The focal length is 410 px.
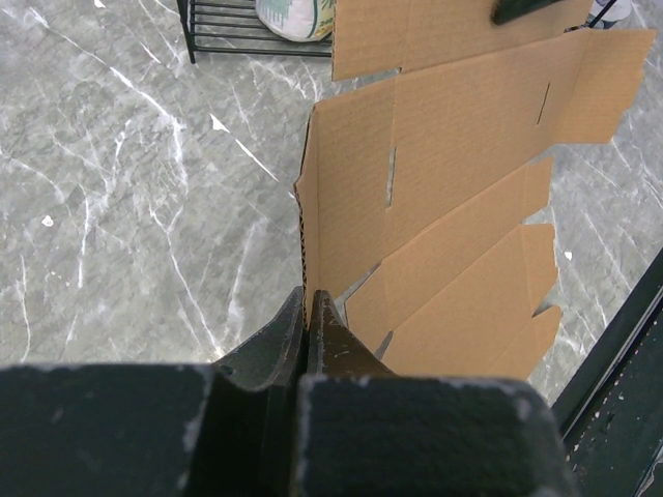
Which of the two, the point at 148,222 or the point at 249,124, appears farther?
the point at 249,124

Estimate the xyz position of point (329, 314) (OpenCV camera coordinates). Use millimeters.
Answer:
(0, 18, 116)

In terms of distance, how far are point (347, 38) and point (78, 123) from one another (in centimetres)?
35.9

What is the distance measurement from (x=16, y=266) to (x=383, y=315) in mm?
316

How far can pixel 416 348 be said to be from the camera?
0.833 feet

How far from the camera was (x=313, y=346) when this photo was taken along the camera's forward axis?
0.094m

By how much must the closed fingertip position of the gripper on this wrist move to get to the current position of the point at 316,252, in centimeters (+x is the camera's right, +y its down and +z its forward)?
(0.1, -1.7, 0.2)

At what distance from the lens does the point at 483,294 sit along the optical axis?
0.982 ft

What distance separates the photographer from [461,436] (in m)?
0.031

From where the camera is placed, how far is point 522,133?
0.272m

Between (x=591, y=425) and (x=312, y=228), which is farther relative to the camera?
(x=591, y=425)

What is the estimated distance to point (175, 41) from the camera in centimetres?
42.9

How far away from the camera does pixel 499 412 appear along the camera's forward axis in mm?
32

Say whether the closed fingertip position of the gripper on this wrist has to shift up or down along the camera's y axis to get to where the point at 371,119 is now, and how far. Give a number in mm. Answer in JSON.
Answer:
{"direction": "up", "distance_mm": 67}

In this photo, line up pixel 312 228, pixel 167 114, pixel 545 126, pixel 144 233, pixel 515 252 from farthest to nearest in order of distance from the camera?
pixel 167 114 → pixel 144 233 → pixel 515 252 → pixel 545 126 → pixel 312 228

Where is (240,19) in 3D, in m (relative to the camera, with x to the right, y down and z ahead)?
(-0.100, -0.260, 0.450)

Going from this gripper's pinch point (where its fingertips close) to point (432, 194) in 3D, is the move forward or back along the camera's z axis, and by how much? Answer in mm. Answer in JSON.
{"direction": "forward", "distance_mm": 68}

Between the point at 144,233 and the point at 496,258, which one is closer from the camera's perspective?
the point at 496,258

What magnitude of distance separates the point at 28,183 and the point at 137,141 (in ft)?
0.329

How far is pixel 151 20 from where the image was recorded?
43.3 cm

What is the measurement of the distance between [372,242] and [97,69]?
1.241ft

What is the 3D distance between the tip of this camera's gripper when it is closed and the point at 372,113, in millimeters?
73

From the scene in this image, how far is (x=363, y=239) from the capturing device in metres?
0.182

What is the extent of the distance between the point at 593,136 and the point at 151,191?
0.388 meters

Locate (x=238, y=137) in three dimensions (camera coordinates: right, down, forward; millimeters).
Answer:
(-91, -114, 406)

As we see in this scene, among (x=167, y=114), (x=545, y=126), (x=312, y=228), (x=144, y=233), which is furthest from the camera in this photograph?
(x=167, y=114)
